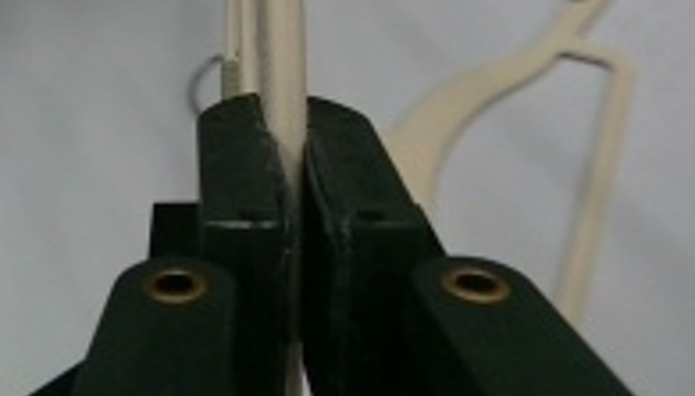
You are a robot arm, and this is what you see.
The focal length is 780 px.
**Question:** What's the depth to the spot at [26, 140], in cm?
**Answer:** 27.6 cm

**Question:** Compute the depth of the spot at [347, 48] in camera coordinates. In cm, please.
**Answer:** 31.4 cm

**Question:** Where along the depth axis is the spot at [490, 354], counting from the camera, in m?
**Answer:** 0.066 m

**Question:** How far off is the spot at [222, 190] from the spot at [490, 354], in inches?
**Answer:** 1.2 in

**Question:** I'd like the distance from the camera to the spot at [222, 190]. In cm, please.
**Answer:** 8.0 cm

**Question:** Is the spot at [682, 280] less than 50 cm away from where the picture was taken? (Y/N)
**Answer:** Y

